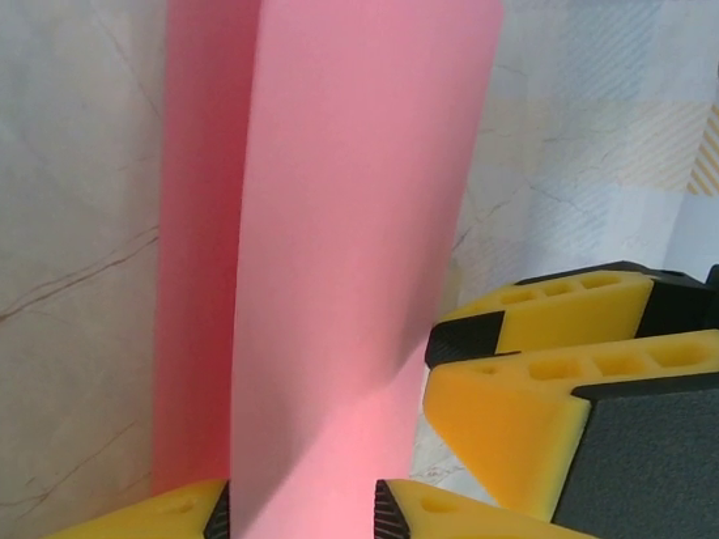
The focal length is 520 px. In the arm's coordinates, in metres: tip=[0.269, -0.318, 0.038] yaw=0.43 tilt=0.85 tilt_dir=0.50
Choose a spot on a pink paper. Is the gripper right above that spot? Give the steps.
Pink paper: pixel (371, 80)
Going straight down, the gripper lands at: (247, 467)
Offset right in the picture ≈ 0.036 m
Offset up in the picture ≈ 0.071 m
Picture right, in the arm's axes = (cos(yaw), sin(yaw)) = (cos(0.43), sin(0.43)) = (0.909, 0.417)
Picture up, in the arm's axes = (-sin(yaw), cos(yaw)) = (-0.417, 0.909)
Move = offset right × picture right + offset up × picture up = 0.036 × (0.909, 0.417) + 0.071 × (-0.417, 0.909) = (0.003, 0.080) m
Goal = tip + move = (0.269, -0.318) + (0.003, 0.080) = (0.272, -0.238) m
Distance to move = √(0.003² + 0.080²) = 0.080 m
Lined up (within 0.02 m)? 0.080 ≥ 0.02, so no
